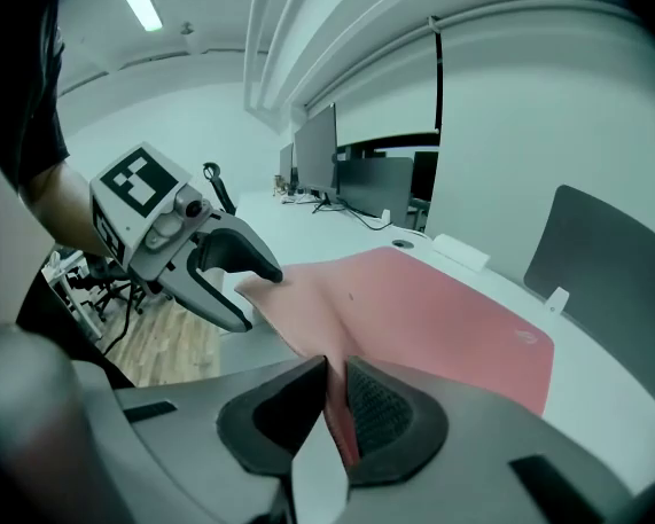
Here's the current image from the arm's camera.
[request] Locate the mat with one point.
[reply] column 427, row 313
